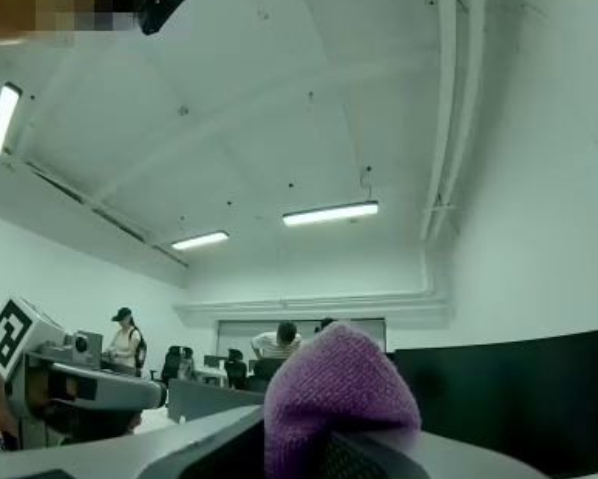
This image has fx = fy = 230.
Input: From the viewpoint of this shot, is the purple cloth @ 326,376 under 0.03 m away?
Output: no
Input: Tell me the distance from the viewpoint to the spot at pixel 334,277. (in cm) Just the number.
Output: 404.7
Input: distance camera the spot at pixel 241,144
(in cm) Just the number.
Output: 280.0
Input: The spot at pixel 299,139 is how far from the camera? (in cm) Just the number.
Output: 274.0
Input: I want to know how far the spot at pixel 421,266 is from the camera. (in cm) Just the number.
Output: 359.3
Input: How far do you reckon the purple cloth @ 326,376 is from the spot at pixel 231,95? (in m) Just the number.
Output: 2.736
